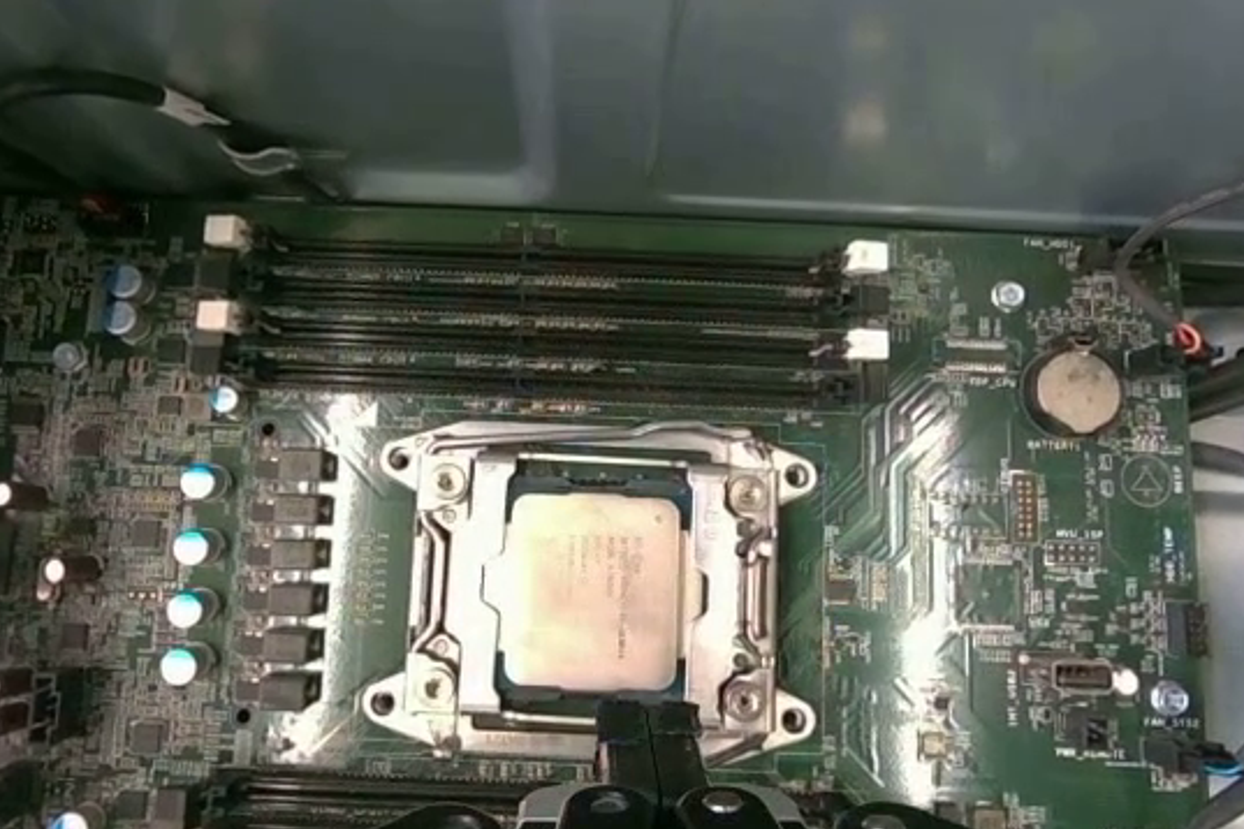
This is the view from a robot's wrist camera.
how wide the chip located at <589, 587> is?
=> Approximately 4.0 cm.
